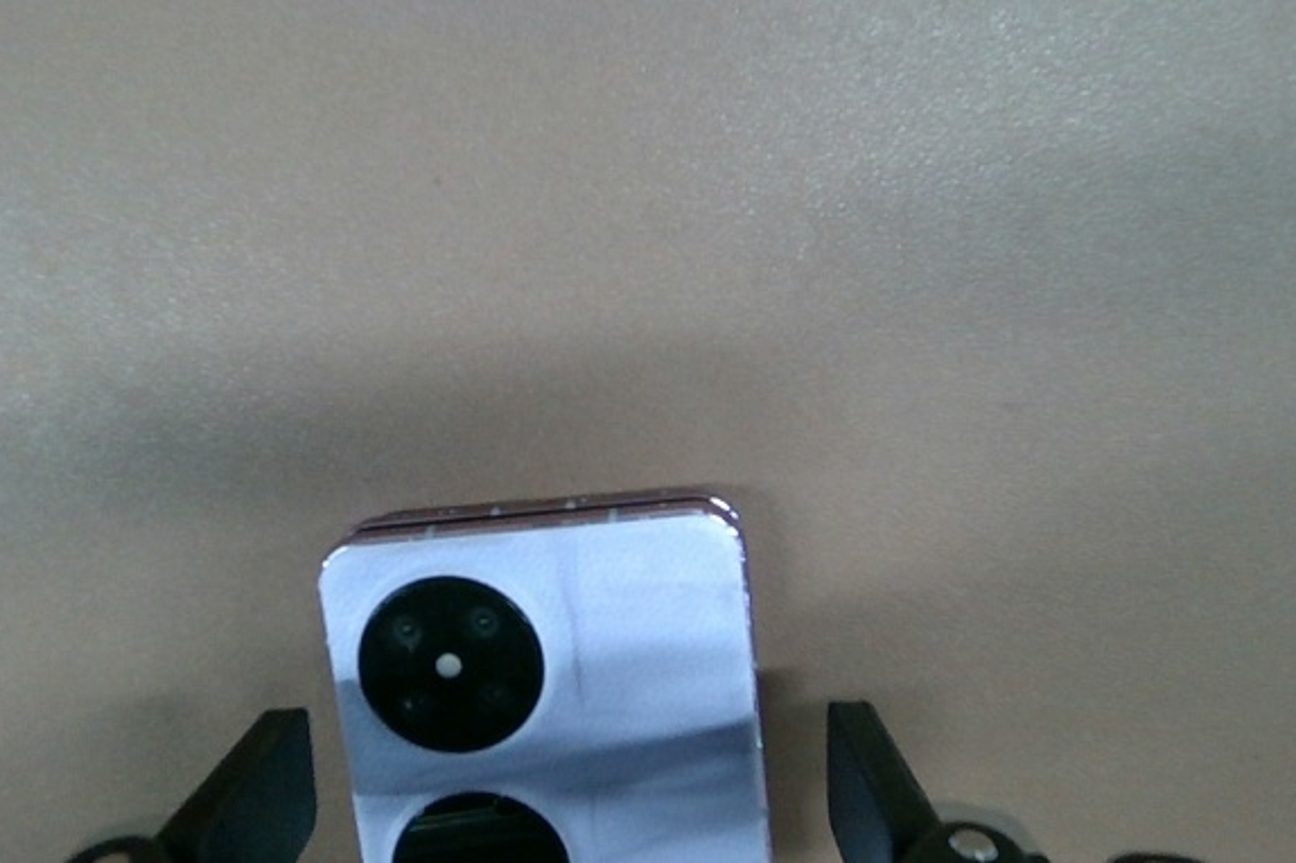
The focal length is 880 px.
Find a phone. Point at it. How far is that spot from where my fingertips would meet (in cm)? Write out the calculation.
Where the fingertips would meet: at (570, 719), depth: about 16.4 cm
Phone: at (545, 658), depth: about 14.8 cm
Forward = object depth - fingertip depth = 14.8 - 16.4 = -1.6 cm
Right of the fingertips: about -0.3 cm
Down from the fingertips: about -1.6 cm
Distance = sqrt(forward^2 + right^2 + down^2) = sqrt((-1.6)^2 + (-0.3)^2 + (-1.6)^2) = 2.3 cm
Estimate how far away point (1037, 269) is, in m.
0.15
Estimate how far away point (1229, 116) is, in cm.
14.8
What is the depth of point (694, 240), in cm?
15.3
